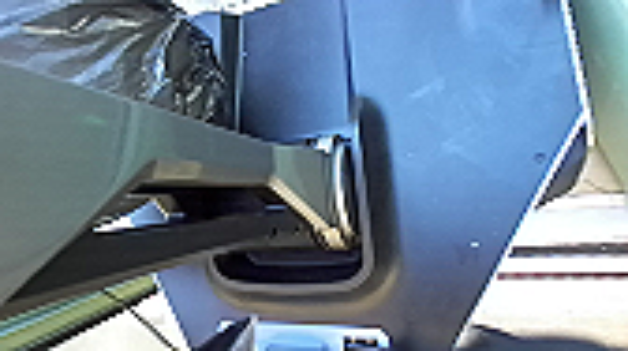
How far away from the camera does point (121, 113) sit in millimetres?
143

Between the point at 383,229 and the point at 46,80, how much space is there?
1.062ft

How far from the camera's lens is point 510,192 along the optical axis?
1.144 feet

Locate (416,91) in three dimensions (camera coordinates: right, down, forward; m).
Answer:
(0.120, -0.098, 0.391)

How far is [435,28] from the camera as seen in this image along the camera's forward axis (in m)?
0.394

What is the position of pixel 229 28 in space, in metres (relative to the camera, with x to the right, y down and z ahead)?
(-0.127, -0.227, 0.518)

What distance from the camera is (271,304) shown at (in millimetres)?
420

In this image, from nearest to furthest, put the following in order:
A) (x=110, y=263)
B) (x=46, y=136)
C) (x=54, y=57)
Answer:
(x=46, y=136), (x=110, y=263), (x=54, y=57)

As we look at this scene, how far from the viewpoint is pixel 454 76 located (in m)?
0.382

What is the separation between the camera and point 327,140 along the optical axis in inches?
14.11

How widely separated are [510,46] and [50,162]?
41.7 centimetres

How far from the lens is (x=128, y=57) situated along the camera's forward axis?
0.286 meters

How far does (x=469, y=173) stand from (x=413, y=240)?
0.309 feet

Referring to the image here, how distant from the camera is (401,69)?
1.312ft

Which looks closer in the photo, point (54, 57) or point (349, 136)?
point (54, 57)

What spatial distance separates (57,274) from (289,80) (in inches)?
16.11

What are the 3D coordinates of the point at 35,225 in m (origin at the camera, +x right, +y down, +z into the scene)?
(-0.091, 0.016, 0.110)

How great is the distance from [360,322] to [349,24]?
0.362 metres

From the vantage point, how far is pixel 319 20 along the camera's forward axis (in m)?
0.491

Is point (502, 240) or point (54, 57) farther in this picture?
point (502, 240)

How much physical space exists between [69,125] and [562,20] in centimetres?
44.0

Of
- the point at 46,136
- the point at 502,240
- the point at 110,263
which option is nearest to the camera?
the point at 46,136

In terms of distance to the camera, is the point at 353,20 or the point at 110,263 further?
the point at 353,20
